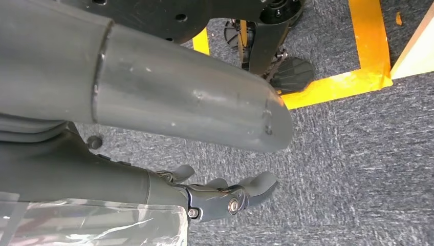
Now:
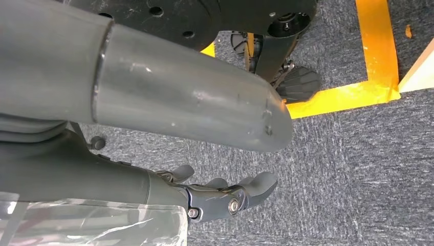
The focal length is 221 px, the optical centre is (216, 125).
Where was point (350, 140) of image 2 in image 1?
[345, 128]
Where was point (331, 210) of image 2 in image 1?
[328, 198]
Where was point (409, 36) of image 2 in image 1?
[399, 23]
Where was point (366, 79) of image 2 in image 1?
[359, 67]
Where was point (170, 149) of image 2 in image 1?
[167, 145]
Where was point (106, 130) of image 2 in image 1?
[102, 129]
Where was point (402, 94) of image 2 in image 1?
[393, 81]
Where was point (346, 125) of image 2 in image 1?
[341, 114]
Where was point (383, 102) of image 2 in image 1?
[376, 90]
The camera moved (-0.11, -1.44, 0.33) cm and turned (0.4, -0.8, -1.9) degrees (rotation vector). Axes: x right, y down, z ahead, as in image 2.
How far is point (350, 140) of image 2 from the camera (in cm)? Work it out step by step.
Match in image 1: (345, 128)
Lens distortion: small
Without the rotation = (345, 128) rotated by (-0.4, 0.8, 1.9) degrees = (349, 134)
Disparity in y = 134 - 140 = -6 px, too small to triangulate
Depth by eye: about 54.6 cm
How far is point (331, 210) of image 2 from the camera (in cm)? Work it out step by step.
Match in image 1: (328, 198)
Lens distortion: small
Without the rotation = (328, 198) rotated by (-0.4, 0.8, 1.9) degrees = (330, 204)
Disparity in y = 204 - 210 = -6 px, too small to triangulate
Depth by eye: about 55.6 cm
